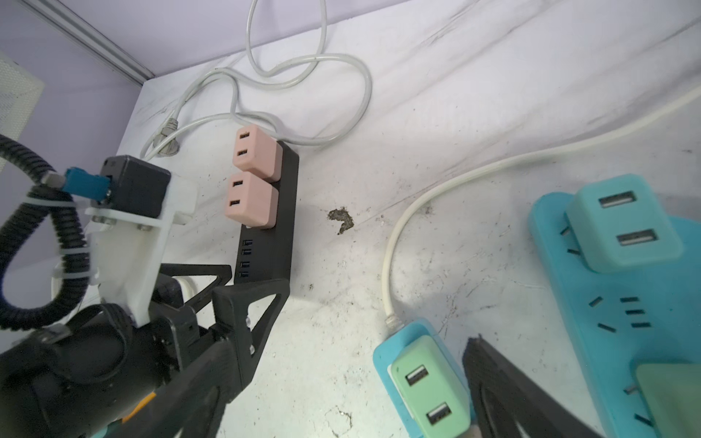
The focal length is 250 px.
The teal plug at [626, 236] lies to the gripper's right.
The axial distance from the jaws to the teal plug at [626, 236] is four centimetres.
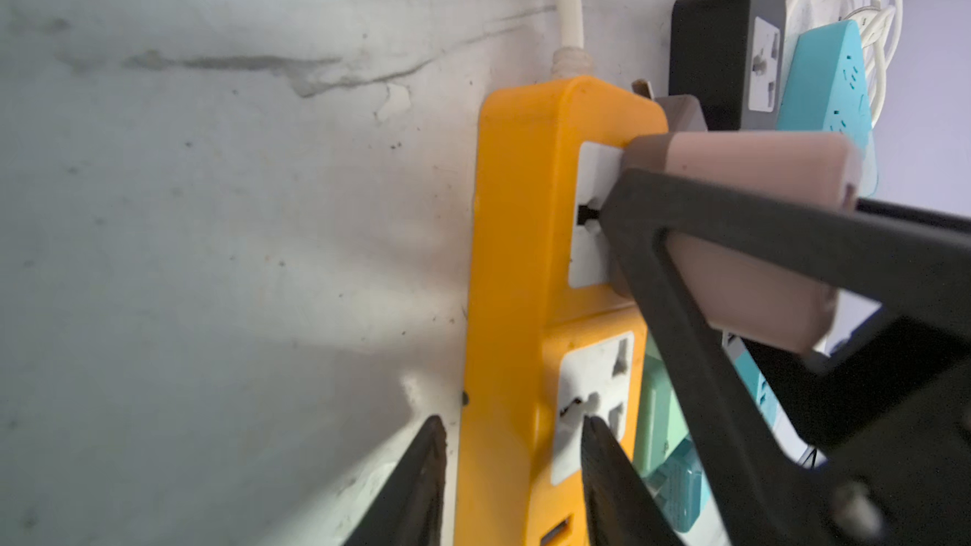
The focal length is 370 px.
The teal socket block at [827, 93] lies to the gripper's right.
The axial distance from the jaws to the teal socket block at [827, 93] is twenty-one centimetres.
